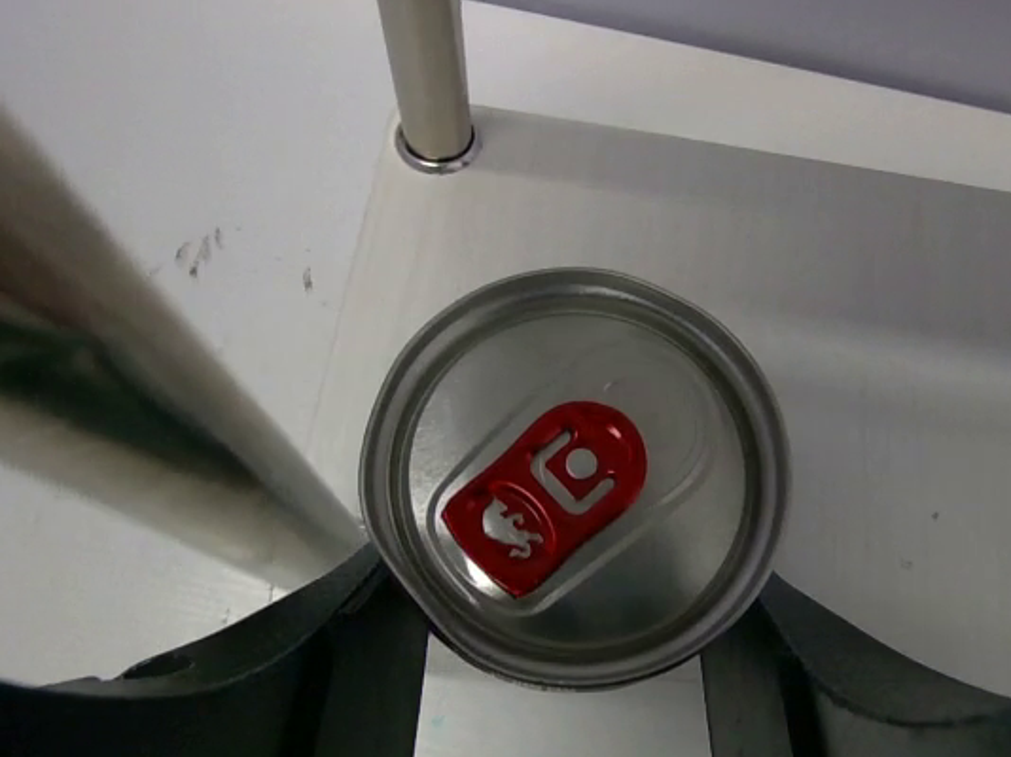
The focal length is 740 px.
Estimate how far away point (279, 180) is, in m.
0.332
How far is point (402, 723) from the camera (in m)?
0.114
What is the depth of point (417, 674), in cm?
12.4
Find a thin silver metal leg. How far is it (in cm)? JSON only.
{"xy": [423, 21], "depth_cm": 21.5}
